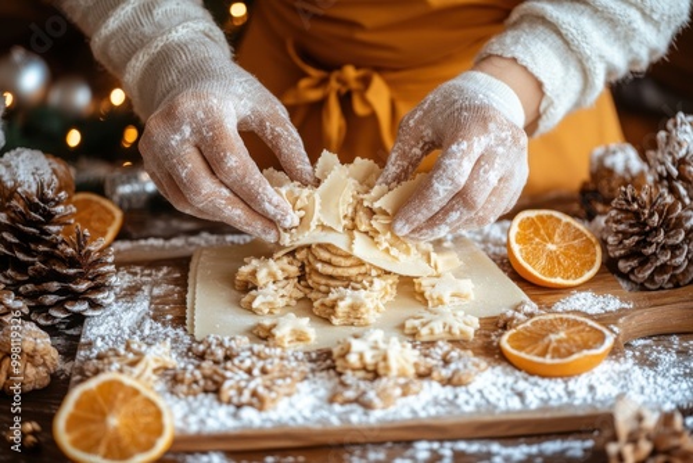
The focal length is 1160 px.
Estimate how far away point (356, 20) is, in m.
0.93
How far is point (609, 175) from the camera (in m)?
0.94
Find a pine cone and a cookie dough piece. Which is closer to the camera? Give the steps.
Pine cone: at (71, 280), depth: about 80.6 cm
Cookie dough piece: at (376, 356), depth: about 72.3 cm
Comparison: 72.3 < 80.6
Closer to the camera: cookie dough piece
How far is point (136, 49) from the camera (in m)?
0.88
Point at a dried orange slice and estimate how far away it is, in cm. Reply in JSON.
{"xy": [557, 344], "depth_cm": 72.9}
